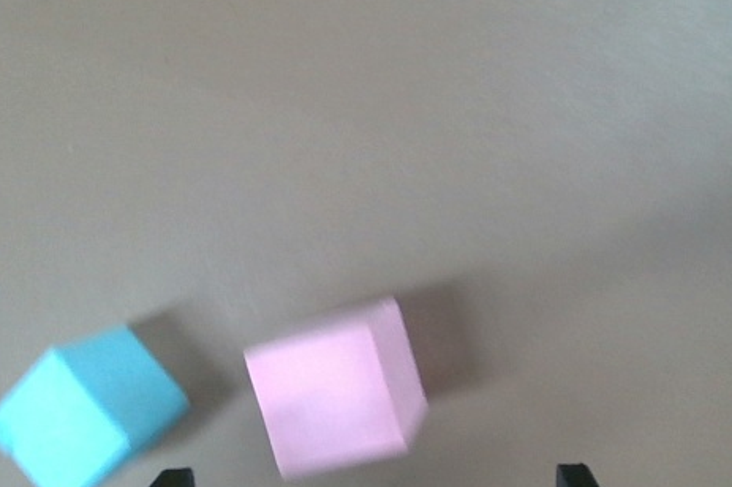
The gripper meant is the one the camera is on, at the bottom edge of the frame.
Q1. Estimate how much forward motion is left before the fingertips draw even with the pink block at (337, 389).
A) 10.6 centimetres B) 18.5 centimetres
A1. A)

Q2. how much do we shift the wrist sideways to center the fingers on the pink block at (337, 389)
A) 2.5 centimetres to the right B) 2.5 centimetres to the left
A2. B)

